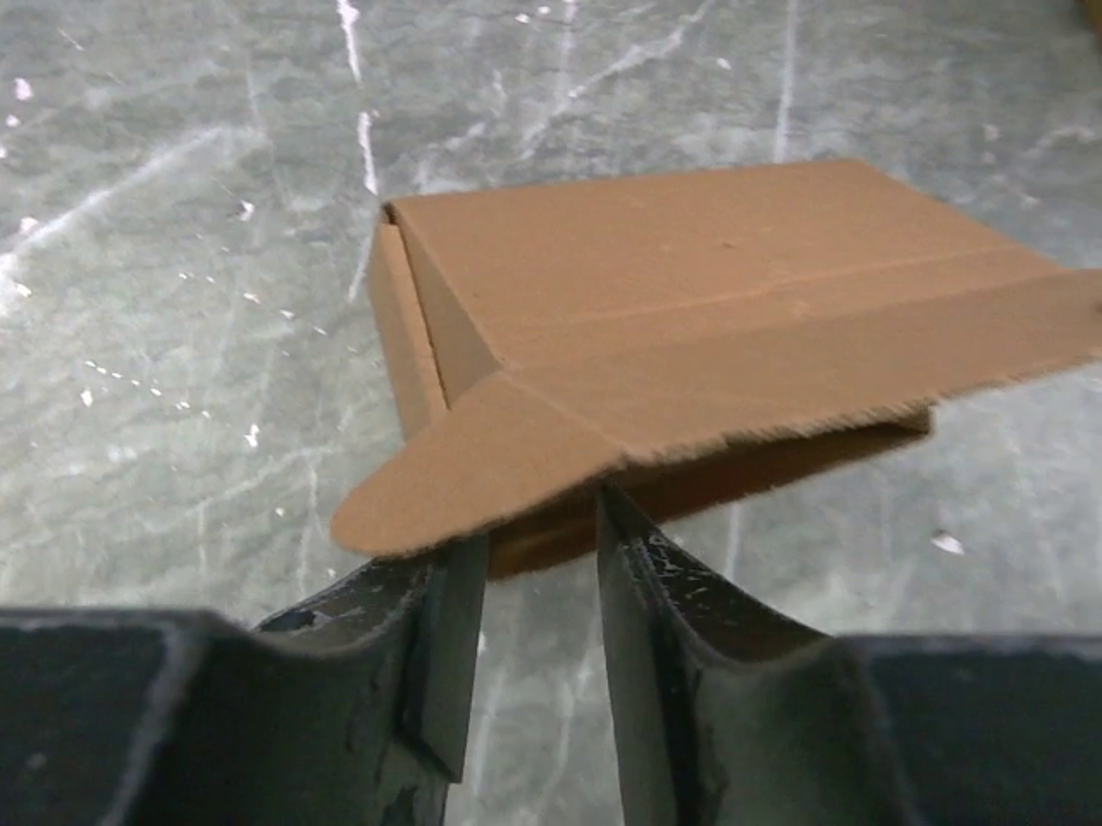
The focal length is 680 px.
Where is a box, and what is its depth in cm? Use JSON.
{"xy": [763, 284], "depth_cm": 16.5}
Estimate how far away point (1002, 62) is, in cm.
36.4
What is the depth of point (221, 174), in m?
0.219
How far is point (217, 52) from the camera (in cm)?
22.5
